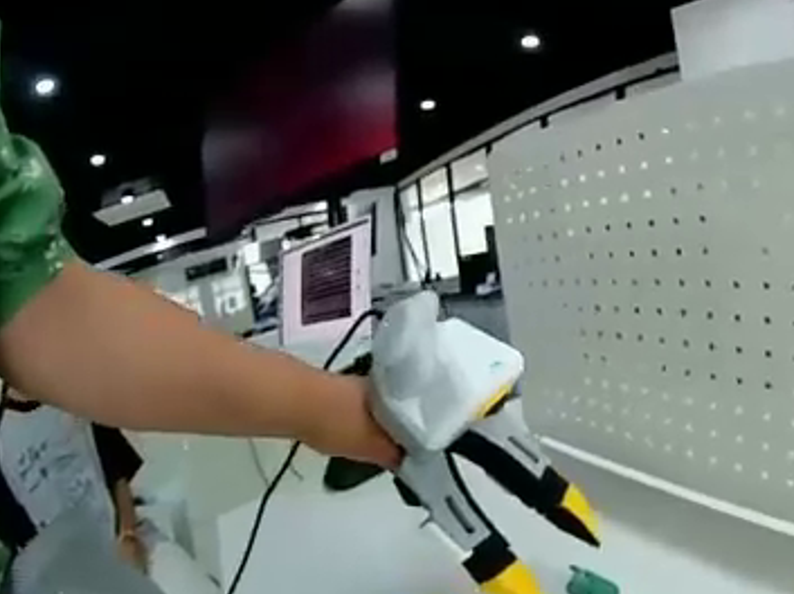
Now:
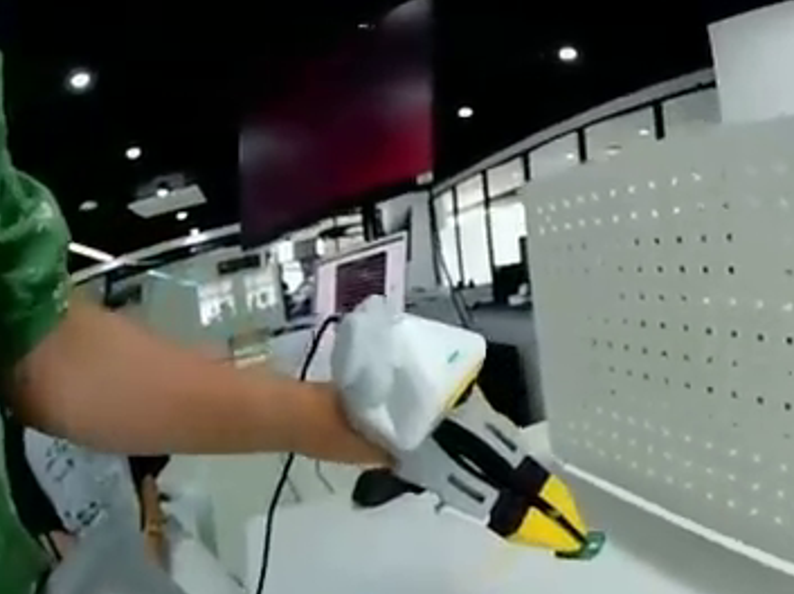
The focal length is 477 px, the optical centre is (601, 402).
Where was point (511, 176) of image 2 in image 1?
[475, 168]
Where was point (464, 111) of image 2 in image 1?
[427, 103]
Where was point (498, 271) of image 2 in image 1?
[464, 261]
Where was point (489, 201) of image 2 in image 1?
[453, 194]
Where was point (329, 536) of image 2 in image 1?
[304, 523]
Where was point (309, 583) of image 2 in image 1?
[284, 572]
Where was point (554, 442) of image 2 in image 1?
[527, 414]
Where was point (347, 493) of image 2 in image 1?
[318, 479]
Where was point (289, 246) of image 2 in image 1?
[255, 247]
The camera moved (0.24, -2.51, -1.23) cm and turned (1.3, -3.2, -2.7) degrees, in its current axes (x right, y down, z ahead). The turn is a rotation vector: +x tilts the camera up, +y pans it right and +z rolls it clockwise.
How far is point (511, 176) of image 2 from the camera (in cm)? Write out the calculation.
In image 1: (475, 168)
Lens distortion: too large to triangulate
Estimated depth ~ 513.7 cm
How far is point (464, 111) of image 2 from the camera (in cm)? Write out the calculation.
In image 1: (427, 103)
Lens distortion: too large to triangulate
Estimated depth ~ 400.8 cm
